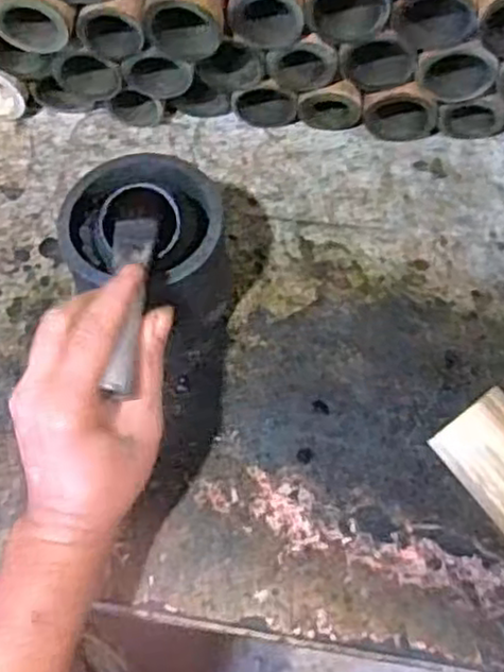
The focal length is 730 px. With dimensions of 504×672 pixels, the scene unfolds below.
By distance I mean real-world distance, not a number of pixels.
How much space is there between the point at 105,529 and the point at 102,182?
218mm

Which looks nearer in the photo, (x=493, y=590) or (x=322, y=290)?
(x=493, y=590)

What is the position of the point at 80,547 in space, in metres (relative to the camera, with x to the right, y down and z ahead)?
(-0.087, 0.106, 0.379)

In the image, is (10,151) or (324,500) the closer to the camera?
(324,500)

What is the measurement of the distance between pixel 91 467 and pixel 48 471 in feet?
0.08

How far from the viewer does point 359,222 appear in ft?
1.86

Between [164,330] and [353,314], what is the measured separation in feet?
0.58

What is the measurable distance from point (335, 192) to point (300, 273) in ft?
0.26

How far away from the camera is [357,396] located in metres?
0.51

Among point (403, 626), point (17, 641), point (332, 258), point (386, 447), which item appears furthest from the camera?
point (332, 258)

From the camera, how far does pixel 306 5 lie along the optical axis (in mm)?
482

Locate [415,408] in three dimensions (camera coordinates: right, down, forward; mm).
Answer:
(109, 47, 504)

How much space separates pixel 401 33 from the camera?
0.51 metres

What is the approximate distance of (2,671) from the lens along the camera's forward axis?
35.7cm

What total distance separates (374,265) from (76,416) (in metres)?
0.27

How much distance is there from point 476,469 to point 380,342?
152 millimetres

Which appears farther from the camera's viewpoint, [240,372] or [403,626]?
[240,372]

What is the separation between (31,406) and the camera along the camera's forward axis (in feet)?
1.22

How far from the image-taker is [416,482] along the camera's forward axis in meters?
0.49

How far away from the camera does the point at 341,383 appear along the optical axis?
0.51m

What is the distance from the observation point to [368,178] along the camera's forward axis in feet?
1.91

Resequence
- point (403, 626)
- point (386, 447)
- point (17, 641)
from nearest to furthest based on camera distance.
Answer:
point (17, 641), point (403, 626), point (386, 447)

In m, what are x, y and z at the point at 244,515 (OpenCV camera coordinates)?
(-0.005, 0.112, 0.476)
